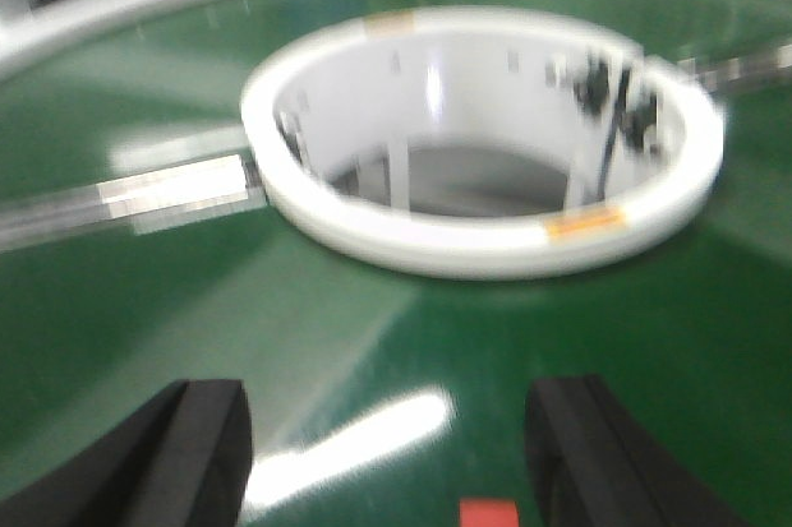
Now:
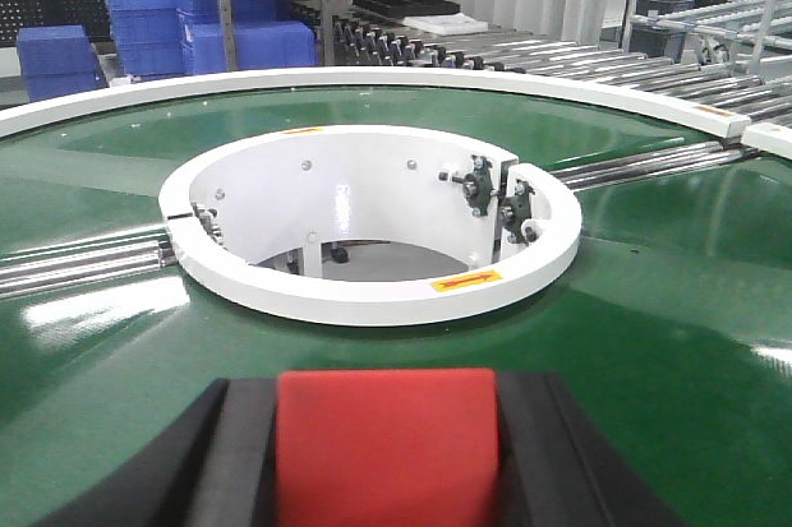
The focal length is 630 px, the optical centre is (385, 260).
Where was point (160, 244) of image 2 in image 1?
[244, 165]
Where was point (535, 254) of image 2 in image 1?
[668, 193]
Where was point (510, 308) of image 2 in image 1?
[636, 258]
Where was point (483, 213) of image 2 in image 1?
[594, 121]
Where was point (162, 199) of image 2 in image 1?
[245, 115]
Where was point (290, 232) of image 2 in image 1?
[376, 138]
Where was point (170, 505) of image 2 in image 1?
on the gripper
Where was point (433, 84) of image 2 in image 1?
out of view
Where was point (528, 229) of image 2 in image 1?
[653, 147]
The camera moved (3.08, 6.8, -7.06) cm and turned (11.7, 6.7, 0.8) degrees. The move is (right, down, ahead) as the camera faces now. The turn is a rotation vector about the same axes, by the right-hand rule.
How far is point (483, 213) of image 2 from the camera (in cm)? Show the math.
Same point in image 1: (594, 121)
Lens distortion: small
With the camera's turn undone = (594, 121) rotated by (-11.7, -6.7, -0.8) degrees = (510, 252)
Shift in y = 252 − 213 = 39 px
Pixels from centre = 252 − 260 = -8 px
Depth = (focal length × move down − pixels from centre × move ahead) / shift = (630 × 6.8 − (-8) × (-7.06)) / 39 = (4284 − 56.48) / 39 = 4227.52 / 39 = 108.4 cm
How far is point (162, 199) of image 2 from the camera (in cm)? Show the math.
Same point in image 1: (245, 115)
Lens distortion: small
With the camera's turn undone = (245, 115) rotated by (-11.7, -6.7, -0.8) degrees = (169, 246)
Shift in y = 246 − 199 = 47 px
Pixels from centre = 246 − 260 = -14 px
Depth = (focal length × move down − pixels from centre × move ahead) / shift = (630 × 6.8 − (-14) × (-7.06)) / 47 = (4284 − 98.84) / 47 = 4185.16 / 47 = 89.0 cm
